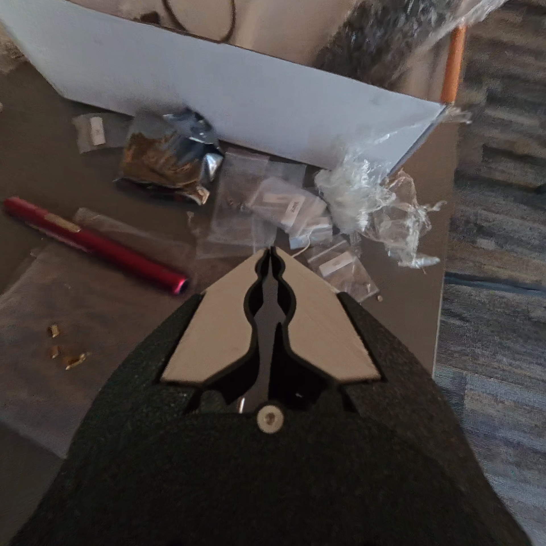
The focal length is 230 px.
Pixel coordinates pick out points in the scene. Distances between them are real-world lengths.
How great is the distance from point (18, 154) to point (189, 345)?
0.29 metres

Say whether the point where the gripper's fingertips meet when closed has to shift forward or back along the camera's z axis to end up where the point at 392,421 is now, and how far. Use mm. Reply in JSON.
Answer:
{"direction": "back", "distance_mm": 98}

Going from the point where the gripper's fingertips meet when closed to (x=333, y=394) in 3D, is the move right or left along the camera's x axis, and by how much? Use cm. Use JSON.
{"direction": "right", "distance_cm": 1.6}

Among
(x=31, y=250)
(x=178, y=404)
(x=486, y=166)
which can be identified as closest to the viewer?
(x=178, y=404)

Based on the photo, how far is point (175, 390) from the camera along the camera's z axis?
0.201 feet

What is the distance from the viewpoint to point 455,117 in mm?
149

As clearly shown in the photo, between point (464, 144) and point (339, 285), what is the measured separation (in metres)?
1.99

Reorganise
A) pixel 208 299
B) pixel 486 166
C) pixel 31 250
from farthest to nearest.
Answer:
1. pixel 486 166
2. pixel 31 250
3. pixel 208 299

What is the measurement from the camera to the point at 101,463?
0.05m

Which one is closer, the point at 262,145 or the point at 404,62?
the point at 404,62

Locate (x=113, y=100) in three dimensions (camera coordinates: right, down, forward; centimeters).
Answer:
(-15.1, -16.3, 21.6)

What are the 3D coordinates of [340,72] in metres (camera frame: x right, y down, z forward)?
(0.056, -0.167, 0.191)

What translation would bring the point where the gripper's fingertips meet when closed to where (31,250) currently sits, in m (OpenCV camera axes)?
(-0.207, -0.004, 0.045)

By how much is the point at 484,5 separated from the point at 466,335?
1547mm

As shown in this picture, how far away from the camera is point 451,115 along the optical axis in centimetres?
14.9

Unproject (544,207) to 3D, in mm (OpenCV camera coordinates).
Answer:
(1698, -409, 1434)

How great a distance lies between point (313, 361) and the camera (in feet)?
0.22

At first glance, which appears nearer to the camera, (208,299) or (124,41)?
(208,299)

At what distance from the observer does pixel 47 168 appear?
21.5 cm

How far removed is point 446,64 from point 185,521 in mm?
256

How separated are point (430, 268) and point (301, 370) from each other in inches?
7.80

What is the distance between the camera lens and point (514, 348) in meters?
1.26

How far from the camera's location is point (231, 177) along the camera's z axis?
211 millimetres

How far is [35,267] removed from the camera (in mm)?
193

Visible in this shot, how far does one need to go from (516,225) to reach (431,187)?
5.876 ft

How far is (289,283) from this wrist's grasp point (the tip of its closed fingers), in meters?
0.06

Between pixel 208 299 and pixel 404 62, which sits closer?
pixel 208 299
